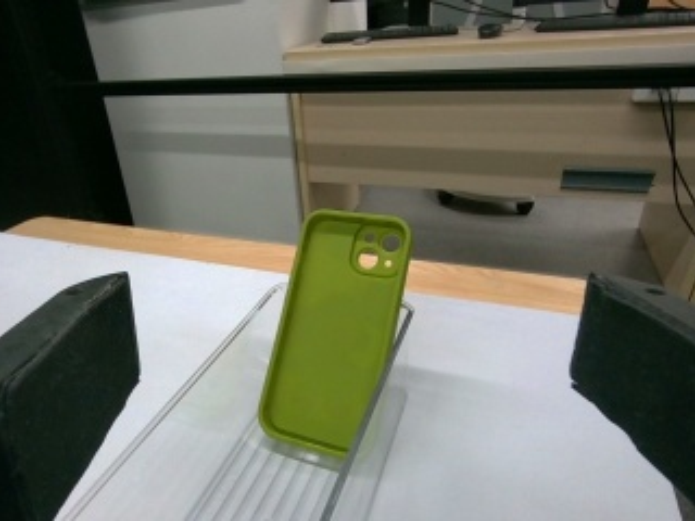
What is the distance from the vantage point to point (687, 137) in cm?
119.1

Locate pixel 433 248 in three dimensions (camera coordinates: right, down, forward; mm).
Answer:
(317, -45, 1800)

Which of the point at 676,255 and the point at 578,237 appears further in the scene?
the point at 578,237

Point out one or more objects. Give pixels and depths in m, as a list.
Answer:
- case (337, 331): 0.304 m

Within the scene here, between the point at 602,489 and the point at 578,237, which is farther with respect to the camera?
the point at 578,237

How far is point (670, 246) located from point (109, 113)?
6.384ft

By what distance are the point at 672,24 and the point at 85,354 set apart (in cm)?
150.9

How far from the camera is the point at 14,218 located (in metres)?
1.430

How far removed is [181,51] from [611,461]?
5.162ft

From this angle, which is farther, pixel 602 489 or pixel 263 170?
pixel 263 170

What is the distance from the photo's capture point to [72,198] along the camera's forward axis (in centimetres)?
151.8

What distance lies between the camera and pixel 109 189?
1582 millimetres

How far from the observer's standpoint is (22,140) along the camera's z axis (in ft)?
4.651

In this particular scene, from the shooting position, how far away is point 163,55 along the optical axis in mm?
1486

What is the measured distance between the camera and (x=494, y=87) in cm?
98.7

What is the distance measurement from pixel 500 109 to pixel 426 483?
1.222 meters

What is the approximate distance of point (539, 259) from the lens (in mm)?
1704

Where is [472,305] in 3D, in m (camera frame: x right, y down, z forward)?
(0.109, 0.039, 0.423)
